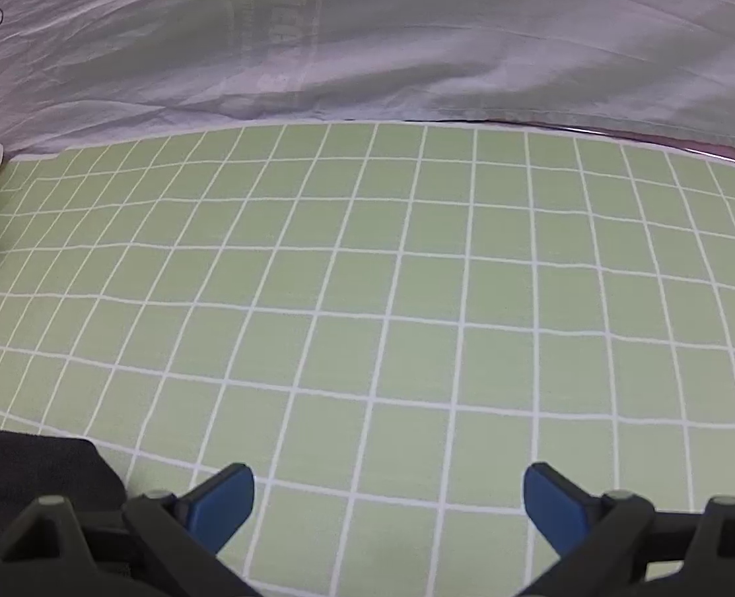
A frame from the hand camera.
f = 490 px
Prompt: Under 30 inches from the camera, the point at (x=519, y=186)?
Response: Yes.

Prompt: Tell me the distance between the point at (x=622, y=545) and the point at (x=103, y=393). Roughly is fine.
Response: About 11 inches.

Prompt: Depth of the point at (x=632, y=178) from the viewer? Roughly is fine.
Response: About 12 inches.

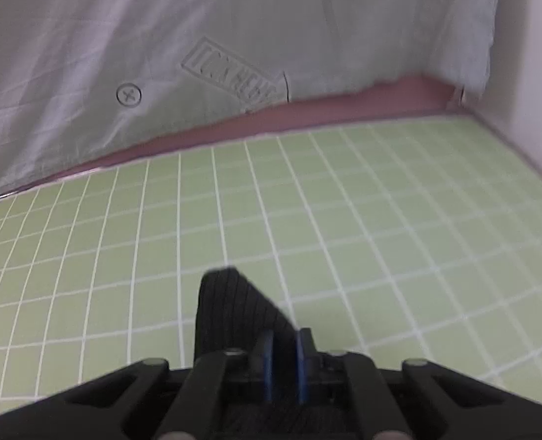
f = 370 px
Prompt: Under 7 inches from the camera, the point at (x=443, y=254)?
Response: No.

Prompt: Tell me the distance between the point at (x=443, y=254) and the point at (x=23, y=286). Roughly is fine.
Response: About 15 inches.

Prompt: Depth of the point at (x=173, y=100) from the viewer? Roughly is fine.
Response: About 15 inches.

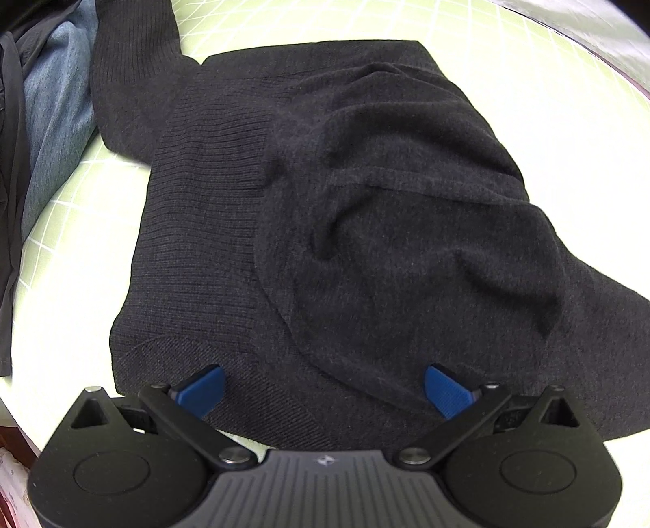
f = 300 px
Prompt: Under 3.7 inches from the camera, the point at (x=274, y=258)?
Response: No.

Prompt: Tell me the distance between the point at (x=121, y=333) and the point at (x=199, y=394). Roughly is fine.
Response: About 4 inches.

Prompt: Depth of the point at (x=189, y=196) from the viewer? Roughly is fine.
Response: About 7 inches.

